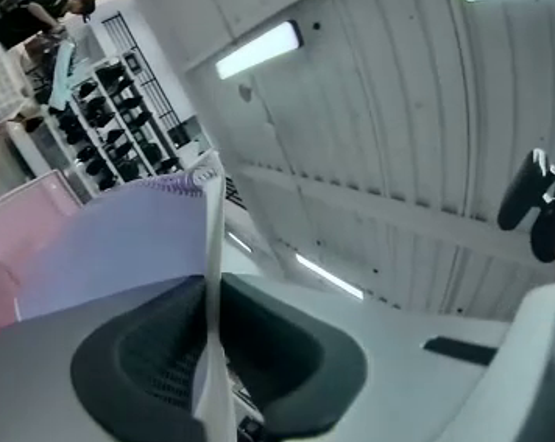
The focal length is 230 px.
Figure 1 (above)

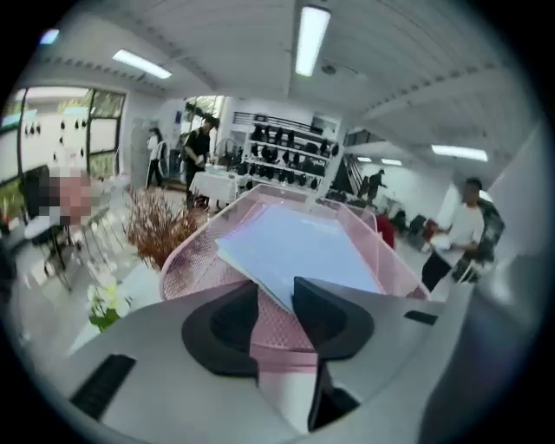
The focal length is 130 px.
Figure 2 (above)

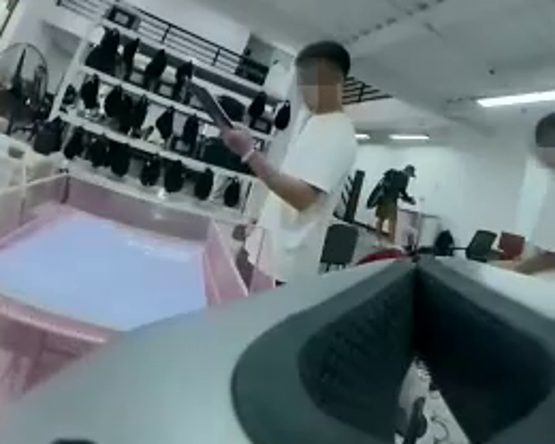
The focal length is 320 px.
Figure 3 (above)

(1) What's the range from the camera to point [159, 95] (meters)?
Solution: About 2.88 meters
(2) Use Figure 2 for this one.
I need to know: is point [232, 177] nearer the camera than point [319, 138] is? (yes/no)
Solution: Yes
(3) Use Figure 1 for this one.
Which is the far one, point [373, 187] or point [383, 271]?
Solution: Point [383, 271]
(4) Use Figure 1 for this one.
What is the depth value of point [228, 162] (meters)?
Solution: About 4.01 meters
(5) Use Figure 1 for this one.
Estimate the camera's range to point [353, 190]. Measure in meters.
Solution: About 2.55 meters
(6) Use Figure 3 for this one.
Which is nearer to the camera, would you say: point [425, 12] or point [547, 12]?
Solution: Point [547, 12]
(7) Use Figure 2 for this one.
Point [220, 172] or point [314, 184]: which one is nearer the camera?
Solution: Point [220, 172]
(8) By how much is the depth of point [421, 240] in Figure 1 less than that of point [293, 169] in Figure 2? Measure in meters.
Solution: 0.42 meters
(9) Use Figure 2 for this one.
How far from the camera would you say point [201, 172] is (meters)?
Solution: About 1.81 meters
